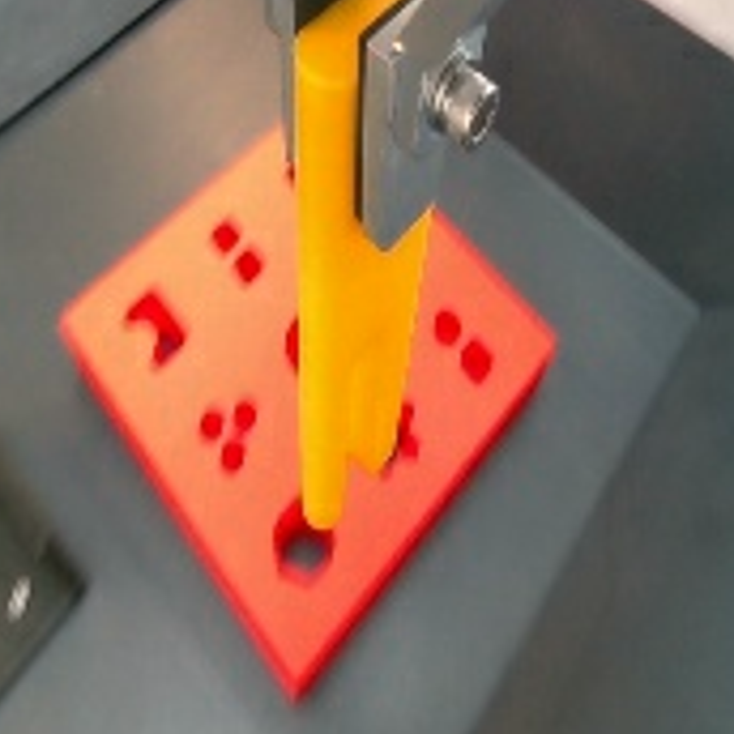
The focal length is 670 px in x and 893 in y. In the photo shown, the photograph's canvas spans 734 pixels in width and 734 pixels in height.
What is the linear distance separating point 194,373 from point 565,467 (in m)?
0.251

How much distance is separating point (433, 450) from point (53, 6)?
43.1 cm

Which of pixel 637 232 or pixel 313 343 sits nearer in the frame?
pixel 313 343

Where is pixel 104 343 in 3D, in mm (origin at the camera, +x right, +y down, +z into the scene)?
(-166, -11, 413)

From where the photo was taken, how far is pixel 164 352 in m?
0.435

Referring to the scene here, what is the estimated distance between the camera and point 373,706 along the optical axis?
399 mm

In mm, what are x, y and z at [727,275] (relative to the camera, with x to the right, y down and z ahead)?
(262, -51, 494)

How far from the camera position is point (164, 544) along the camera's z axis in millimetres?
421

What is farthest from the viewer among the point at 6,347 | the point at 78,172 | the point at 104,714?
the point at 78,172

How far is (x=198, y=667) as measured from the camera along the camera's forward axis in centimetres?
39.8

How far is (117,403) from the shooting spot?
39.9 centimetres

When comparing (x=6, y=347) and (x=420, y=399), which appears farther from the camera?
(x=6, y=347)

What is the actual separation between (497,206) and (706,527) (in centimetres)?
23.7

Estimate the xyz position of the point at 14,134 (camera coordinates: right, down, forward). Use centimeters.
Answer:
(-29.4, -14.5, 52.8)

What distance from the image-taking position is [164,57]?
0.571 m

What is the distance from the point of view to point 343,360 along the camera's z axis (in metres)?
0.178

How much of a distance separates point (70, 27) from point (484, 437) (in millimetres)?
437

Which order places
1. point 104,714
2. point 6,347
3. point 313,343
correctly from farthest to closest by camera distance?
point 6,347, point 104,714, point 313,343

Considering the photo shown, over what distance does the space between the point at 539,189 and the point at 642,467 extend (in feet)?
0.622

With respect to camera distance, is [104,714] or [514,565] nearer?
[104,714]

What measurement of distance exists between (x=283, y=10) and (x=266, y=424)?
0.971 feet

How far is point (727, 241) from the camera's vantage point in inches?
19.05

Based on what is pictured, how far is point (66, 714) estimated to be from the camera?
382 mm
